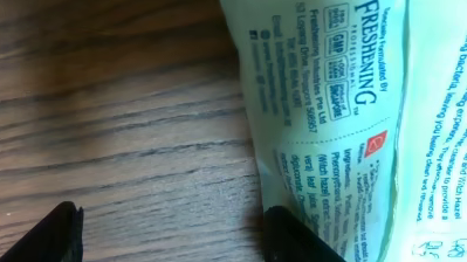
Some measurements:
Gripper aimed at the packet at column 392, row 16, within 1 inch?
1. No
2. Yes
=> 1
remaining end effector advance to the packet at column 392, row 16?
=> 6 millimeters
